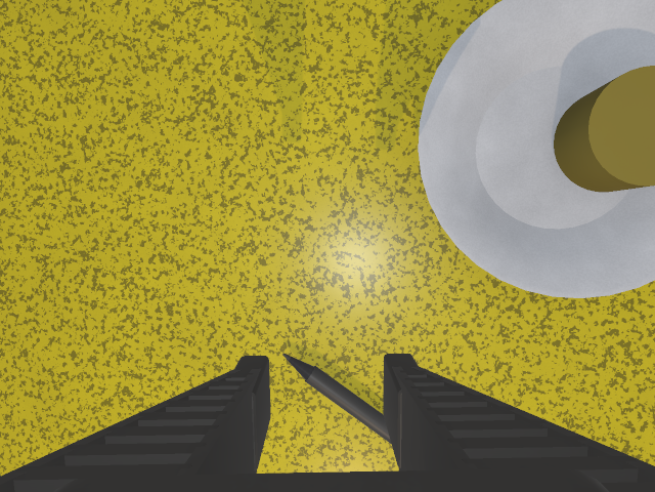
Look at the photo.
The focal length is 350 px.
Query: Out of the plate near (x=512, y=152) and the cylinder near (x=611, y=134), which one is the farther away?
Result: The plate is further away.
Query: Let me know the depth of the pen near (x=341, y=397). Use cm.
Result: Its depth is about 17.9cm.
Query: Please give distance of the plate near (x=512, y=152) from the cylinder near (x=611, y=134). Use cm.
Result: It comes to 3.9cm.
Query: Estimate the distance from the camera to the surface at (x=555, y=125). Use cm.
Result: The depth is 16.9cm.
